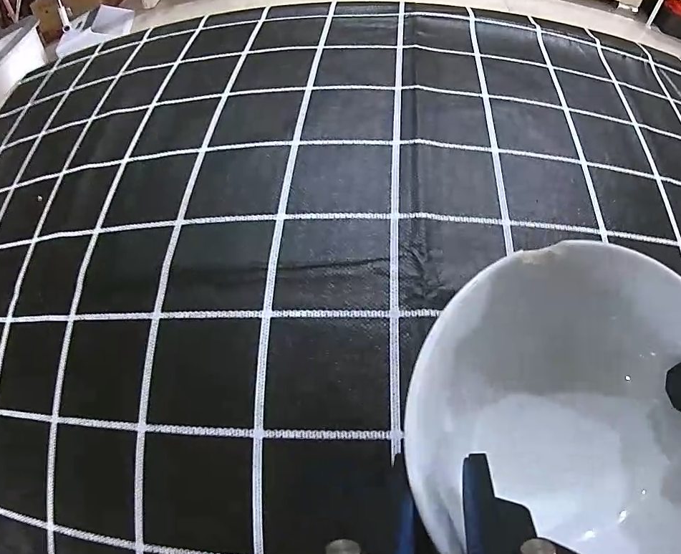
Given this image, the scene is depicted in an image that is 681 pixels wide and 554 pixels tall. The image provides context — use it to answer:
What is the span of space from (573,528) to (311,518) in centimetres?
8.8

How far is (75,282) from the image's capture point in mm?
186

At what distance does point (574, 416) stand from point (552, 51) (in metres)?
0.256

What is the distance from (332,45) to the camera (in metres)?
0.257

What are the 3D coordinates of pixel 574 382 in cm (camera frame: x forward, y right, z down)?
(12.6, 7.6, 3.3)

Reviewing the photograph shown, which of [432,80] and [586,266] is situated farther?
[432,80]

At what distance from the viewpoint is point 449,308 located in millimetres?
106

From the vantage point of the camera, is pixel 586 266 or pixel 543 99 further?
pixel 543 99

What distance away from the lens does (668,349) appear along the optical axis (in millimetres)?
113

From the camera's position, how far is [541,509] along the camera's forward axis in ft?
0.370

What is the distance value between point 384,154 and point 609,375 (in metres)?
0.141

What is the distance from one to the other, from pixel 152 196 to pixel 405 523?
0.189m

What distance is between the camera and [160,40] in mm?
285

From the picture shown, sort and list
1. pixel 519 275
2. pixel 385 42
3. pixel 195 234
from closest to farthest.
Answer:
pixel 519 275, pixel 195 234, pixel 385 42

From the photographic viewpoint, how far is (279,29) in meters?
0.273

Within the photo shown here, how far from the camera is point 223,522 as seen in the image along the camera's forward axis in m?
0.134

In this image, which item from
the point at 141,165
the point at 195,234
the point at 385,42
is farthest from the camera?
the point at 385,42

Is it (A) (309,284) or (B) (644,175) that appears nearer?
(A) (309,284)

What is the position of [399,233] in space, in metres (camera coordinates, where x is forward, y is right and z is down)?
(0.184, 0.024, -0.018)

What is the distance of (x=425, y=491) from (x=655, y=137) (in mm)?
259

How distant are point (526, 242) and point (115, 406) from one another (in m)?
0.186

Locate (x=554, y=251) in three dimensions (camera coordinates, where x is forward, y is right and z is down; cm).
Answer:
(11.5, 6.0, -0.9)

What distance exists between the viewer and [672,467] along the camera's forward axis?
0.103 m
